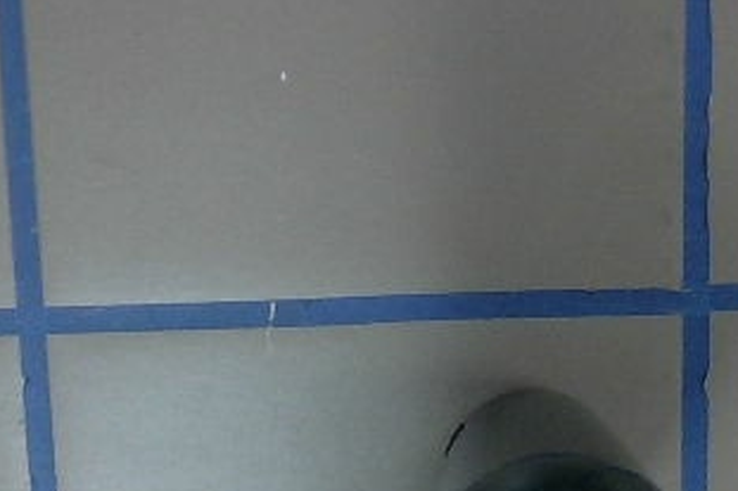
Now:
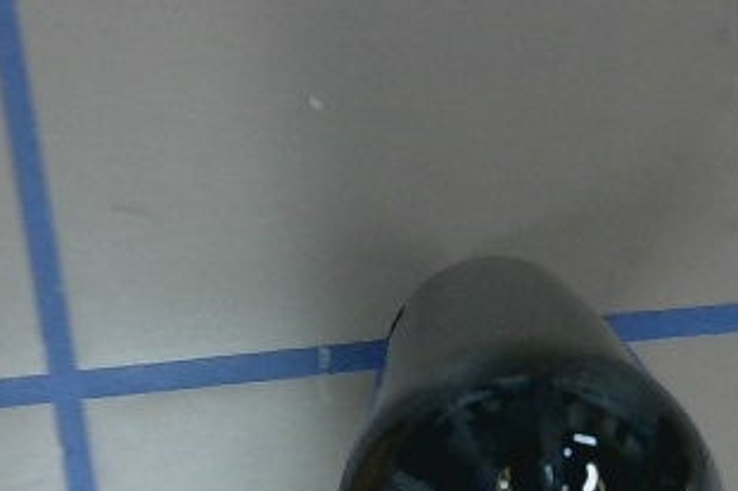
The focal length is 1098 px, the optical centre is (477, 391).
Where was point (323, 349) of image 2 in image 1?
[271, 303]
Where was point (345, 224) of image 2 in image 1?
[300, 188]
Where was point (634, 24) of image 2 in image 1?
[580, 22]
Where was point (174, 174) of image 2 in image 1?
[146, 131]
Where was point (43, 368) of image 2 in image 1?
[13, 303]
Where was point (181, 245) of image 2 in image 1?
[148, 197]
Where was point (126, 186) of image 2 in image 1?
[102, 139]
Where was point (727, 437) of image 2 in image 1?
[647, 416]
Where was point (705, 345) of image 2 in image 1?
[631, 326]
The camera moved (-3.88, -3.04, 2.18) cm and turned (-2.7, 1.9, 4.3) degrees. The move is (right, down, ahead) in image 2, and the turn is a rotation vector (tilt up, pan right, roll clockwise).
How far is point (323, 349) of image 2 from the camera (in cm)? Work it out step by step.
Match in image 1: (271, 303)
Lens distortion: small
Without the rotation = (271, 303) rotated by (2.7, -1.9, -4.3) degrees = (224, 267)
Disparity in x = 224 − 323 = -99 px
Pixels from centre = 224 − 477 = -253 px
Depth = (focal length × move right − pixels from centre × move ahead) / disparity = (1098 × (-3.88) − (-253) × 2.18) / (-99) = (-4260.24 − (-551.54)) / (-99) = -3708.7 / (-99) = 37.5 cm
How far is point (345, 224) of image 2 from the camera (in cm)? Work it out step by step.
Match in image 1: (300, 188)
Lens distortion: small
Without the rotation = (300, 188) rotated by (2.7, -1.9, -4.3) degrees = (244, 148)
Disparity in x = 244 − 345 = -101 px
Pixels from centre = 244 − 477 = -233 px
Depth = (focal length × move right − pixels from centre × move ahead) / disparity = (1098 × (-3.88) − (-233) × 2.18) / (-101) = (-4260.24 − (-507.94)) / (-101) = -3752.3 / (-101) = 37.2 cm
